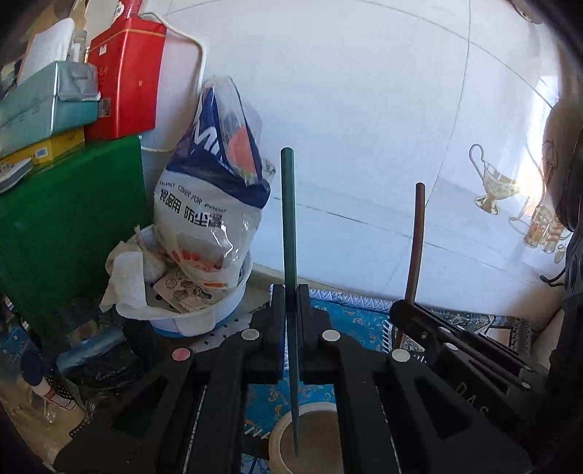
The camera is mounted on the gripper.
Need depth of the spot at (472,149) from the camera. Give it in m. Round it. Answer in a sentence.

The range from the camera to the spot at (472,149) is 0.20 m.

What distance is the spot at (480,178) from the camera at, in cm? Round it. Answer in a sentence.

From the lens, the spot at (480,178) is about 21 cm away.

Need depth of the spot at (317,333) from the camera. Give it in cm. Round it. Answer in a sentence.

The spot at (317,333) has a depth from the camera of 8 cm.

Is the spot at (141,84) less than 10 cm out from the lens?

no

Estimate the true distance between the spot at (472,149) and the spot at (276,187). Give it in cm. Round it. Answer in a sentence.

The segment joining the spot at (472,149) and the spot at (276,187) has a length of 27 cm.

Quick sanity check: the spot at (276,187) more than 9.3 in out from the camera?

yes

